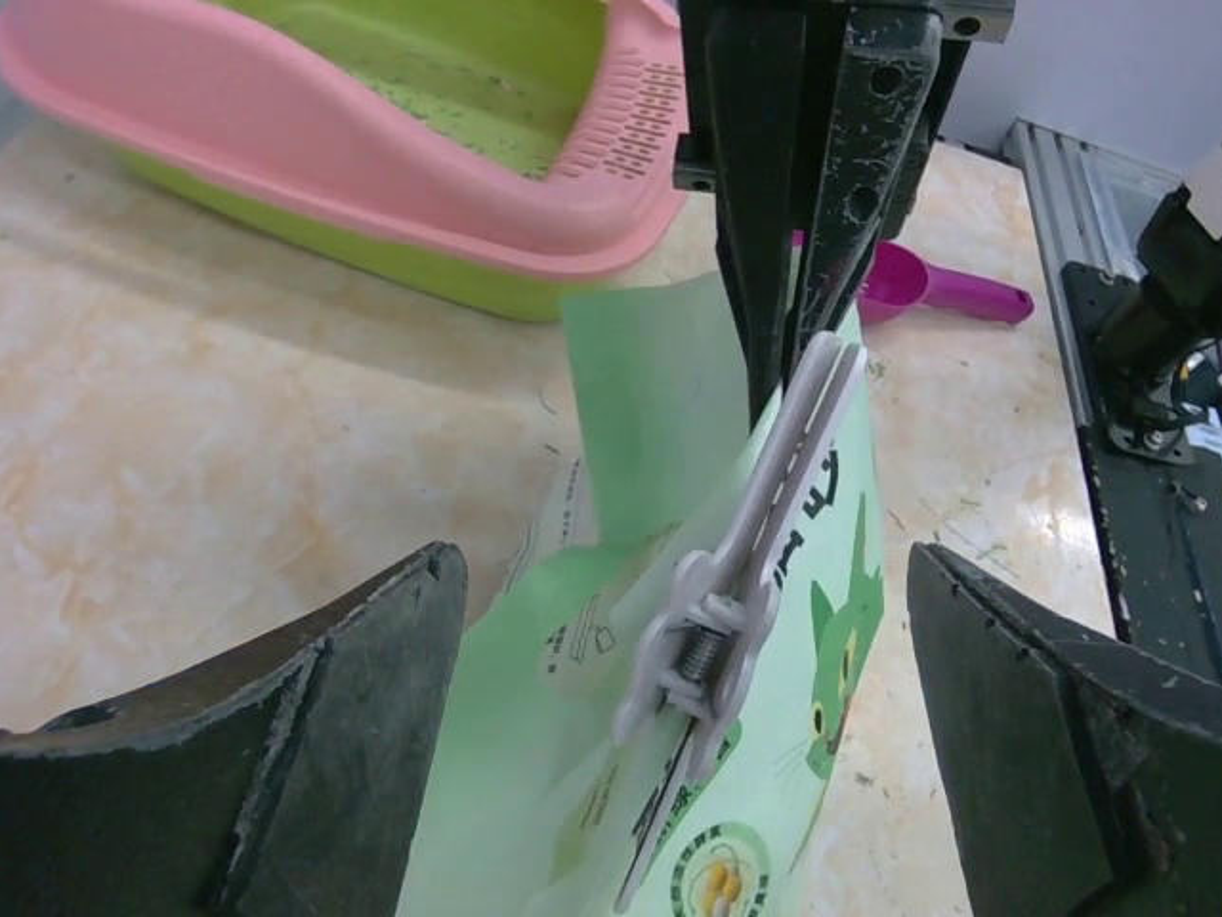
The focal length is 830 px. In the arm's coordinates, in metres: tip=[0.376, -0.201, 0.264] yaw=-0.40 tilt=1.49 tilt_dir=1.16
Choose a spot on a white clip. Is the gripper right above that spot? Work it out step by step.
White clip: pixel (707, 631)
Spot straight below the gripper: (659, 628)
Offset right in the image ~ 0.011 m
Offset up in the image ~ 0.000 m
Image right, in the arm's axes = (cos(yaw), sin(yaw)) = (cos(-0.40), sin(-0.40)) = (0.921, -0.389)
Image up, in the arm's axes = (-sin(yaw), cos(yaw)) = (0.389, 0.921)
Move = offset right * image right + offset up * image up = 0.011 * (0.921, -0.389) + 0.000 * (0.389, 0.921) = (0.010, -0.004) m
New position = tip + move = (0.376, -0.201) + (0.010, -0.004) = (0.386, -0.205) m
Distance to move = sqrt(0.010**2 + (-0.004)**2) = 0.011 m
Lined up (within 0.02 m)? 0.011 < 0.02, so yes
